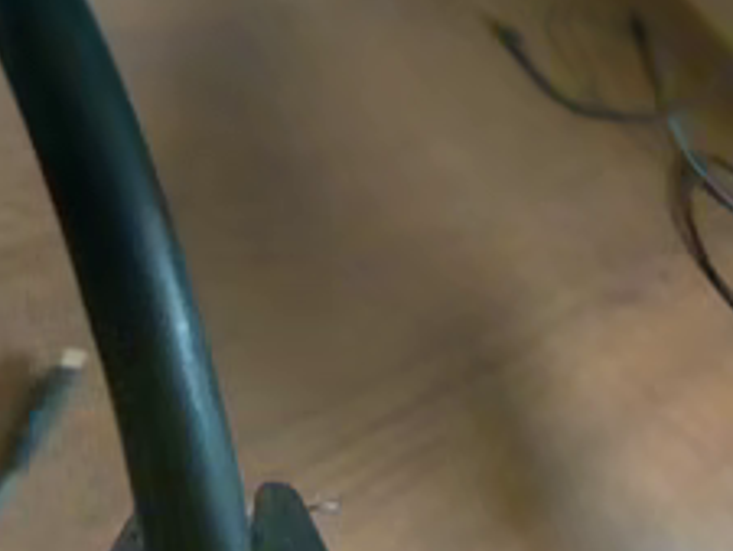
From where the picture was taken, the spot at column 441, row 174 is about sixty-six centimetres away.
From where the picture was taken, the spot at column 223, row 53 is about sixty centimetres away.
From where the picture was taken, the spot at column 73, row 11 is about six centimetres away.
